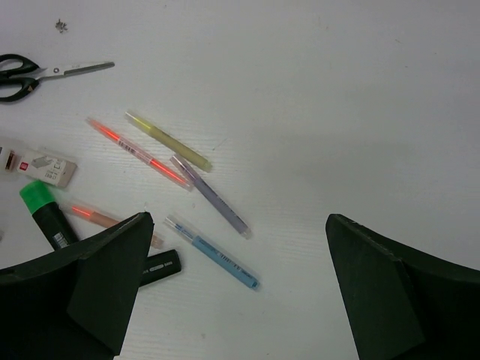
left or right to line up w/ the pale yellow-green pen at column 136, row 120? left
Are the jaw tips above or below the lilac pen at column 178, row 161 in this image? below
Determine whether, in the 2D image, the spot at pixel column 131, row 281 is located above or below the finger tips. below
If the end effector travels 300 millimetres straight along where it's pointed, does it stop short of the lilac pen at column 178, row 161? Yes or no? no
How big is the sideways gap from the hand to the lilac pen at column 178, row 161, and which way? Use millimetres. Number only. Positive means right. -66
